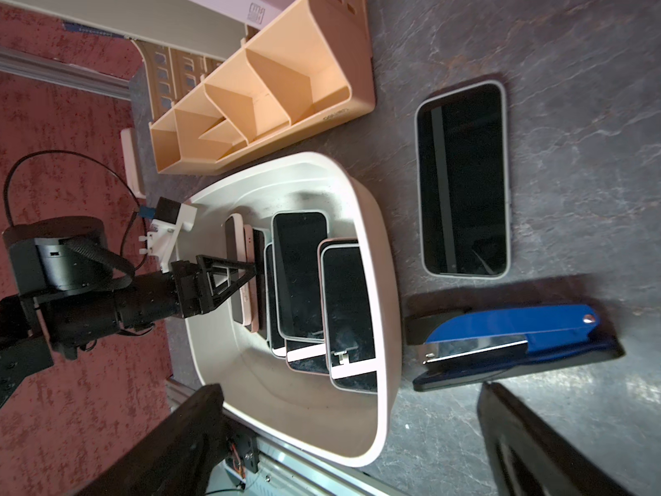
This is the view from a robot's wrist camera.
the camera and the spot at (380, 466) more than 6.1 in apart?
Yes.
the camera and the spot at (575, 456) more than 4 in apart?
No.
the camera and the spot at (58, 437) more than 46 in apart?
No.
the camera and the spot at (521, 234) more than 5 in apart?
Yes.
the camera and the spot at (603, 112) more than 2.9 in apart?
Yes.
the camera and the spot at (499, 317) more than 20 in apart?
No.
